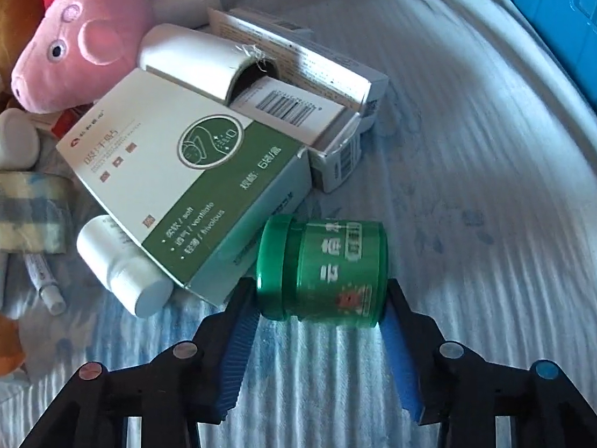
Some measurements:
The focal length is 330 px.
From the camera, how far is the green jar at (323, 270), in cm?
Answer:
~10.5 cm
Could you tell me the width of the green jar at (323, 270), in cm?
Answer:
~4.3 cm
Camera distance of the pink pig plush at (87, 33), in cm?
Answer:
~14.1 cm
